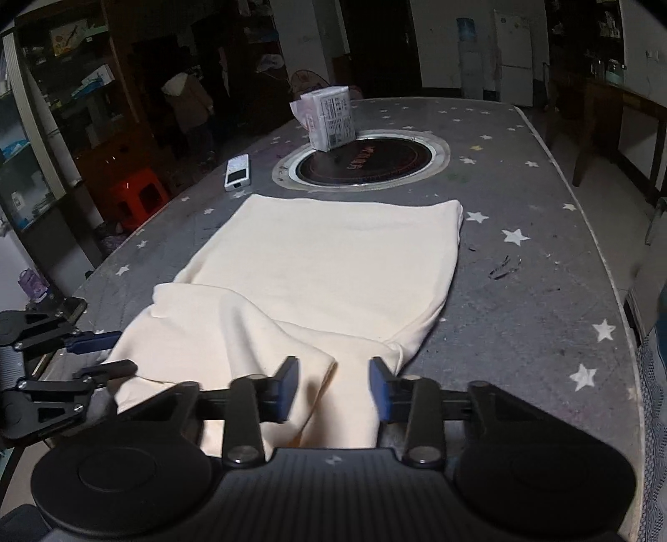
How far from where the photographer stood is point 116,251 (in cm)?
44.5

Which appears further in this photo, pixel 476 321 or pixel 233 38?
pixel 233 38

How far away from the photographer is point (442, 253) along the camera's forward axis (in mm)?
268

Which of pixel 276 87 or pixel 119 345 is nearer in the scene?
pixel 119 345

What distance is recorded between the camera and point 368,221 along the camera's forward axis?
1.089ft

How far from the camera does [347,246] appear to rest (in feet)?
1.007

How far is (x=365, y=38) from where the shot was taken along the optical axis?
3.484 m

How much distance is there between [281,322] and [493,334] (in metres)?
0.166

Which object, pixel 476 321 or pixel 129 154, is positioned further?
pixel 129 154

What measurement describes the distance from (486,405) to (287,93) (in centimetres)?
449.4

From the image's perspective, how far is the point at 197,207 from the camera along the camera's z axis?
487mm

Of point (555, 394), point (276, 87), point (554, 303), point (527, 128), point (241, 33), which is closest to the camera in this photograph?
point (555, 394)

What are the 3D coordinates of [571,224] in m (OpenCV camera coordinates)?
(0.281, -0.076, 0.280)

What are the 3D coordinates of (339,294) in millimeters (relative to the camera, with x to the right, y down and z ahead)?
(5, 5, 260)

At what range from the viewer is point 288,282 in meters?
0.284

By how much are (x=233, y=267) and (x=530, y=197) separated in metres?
0.375

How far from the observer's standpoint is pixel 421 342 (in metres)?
0.213

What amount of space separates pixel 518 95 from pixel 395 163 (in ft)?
14.037

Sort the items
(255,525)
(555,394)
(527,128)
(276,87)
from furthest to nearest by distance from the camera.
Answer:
1. (276,87)
2. (527,128)
3. (555,394)
4. (255,525)

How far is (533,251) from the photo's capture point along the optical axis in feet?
0.857

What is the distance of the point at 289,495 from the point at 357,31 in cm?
515.4

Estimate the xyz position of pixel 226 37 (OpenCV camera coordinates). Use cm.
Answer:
(-130.7, -306.5, 267.5)

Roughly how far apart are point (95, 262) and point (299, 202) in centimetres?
196.6
